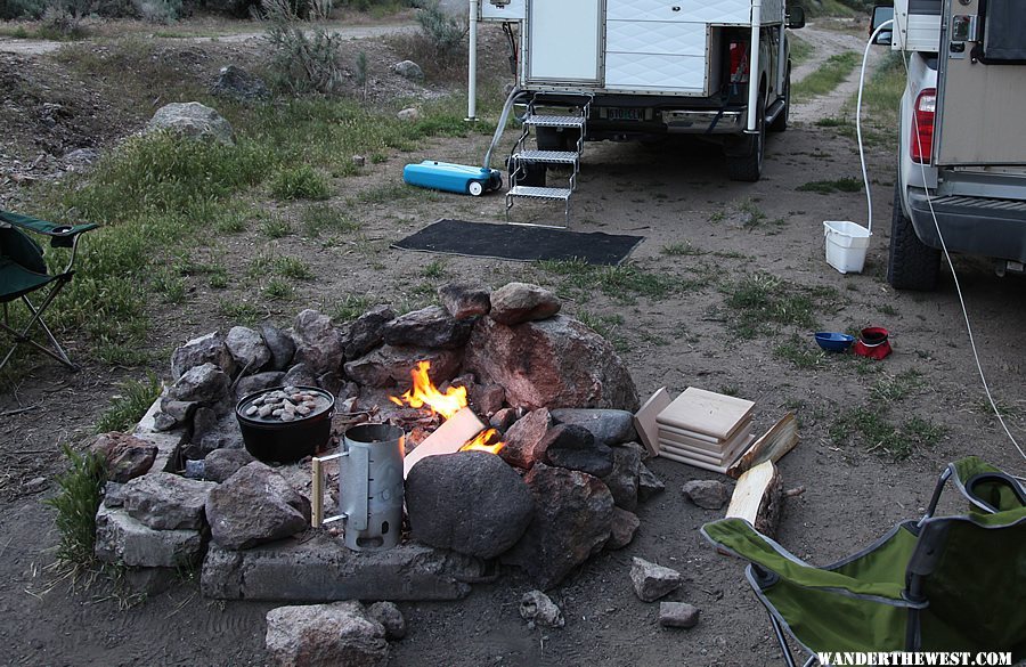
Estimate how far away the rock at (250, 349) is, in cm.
450.4
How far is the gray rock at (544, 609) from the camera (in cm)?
331.4
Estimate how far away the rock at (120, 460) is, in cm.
377.1
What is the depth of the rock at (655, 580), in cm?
340.1
